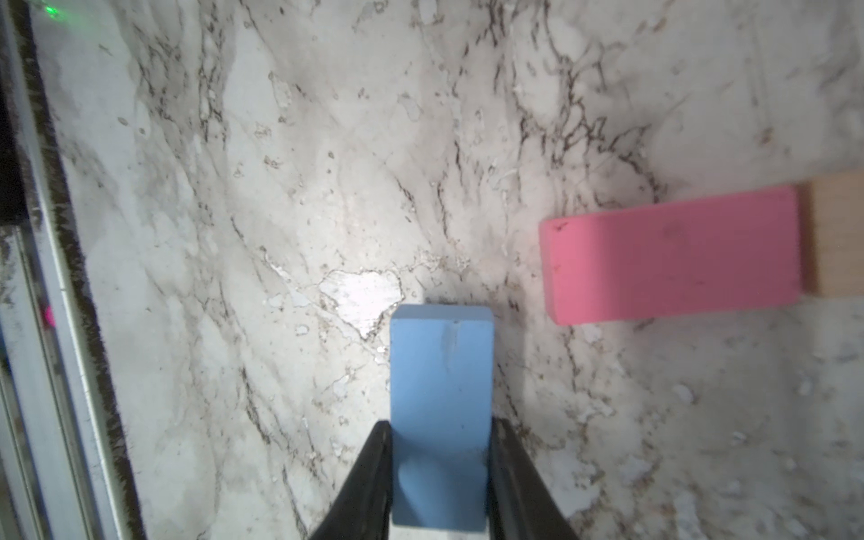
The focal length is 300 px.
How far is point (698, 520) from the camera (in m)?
0.099
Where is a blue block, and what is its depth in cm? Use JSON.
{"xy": [442, 338], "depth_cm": 8.2}
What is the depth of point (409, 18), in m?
0.101
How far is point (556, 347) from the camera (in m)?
0.102
